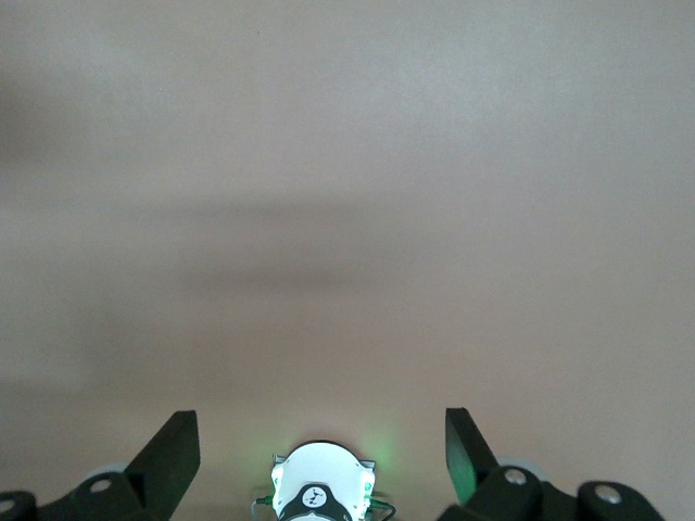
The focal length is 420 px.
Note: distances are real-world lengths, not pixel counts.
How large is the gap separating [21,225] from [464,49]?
73.3cm

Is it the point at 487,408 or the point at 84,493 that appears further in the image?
the point at 487,408

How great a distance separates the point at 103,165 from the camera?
639 mm

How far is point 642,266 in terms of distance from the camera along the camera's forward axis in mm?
634

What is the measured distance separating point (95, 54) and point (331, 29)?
0.340 metres

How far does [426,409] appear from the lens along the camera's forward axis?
0.731 metres

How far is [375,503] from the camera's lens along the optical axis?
78.0 cm

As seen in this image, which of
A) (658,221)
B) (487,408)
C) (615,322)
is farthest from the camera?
(487,408)

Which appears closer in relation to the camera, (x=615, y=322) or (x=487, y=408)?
(x=615, y=322)

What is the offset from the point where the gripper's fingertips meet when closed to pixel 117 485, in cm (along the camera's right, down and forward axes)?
(-4.7, -0.4, -6.0)

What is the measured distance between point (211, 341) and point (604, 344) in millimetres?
650

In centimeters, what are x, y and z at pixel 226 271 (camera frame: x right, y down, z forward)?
(-20.0, 1.6, 67.8)

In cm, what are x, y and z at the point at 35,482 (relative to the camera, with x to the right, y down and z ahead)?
(-62.8, 44.0, 83.2)

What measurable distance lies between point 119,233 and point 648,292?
0.838 meters

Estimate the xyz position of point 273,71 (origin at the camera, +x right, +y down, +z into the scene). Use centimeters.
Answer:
(-10.8, -26.7, 58.5)

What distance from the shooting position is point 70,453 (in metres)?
0.806

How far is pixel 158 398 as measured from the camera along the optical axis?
0.760 meters

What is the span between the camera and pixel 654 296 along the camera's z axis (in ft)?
2.122

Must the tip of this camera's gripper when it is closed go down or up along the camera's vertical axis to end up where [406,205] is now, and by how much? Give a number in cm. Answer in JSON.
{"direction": "up", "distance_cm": 14.4}

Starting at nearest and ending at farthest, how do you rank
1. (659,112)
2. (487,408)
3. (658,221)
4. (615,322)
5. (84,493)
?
1. (84,493)
2. (659,112)
3. (658,221)
4. (615,322)
5. (487,408)

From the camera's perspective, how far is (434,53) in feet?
1.855

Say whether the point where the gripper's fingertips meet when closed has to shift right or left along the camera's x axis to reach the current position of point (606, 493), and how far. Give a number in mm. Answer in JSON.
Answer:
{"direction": "right", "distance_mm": 69}

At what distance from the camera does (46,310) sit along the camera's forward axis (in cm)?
72.0

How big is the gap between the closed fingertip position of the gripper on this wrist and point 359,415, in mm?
617

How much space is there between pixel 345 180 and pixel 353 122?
84 mm

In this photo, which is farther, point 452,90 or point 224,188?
point 224,188

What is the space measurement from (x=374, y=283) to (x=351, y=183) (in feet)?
0.528
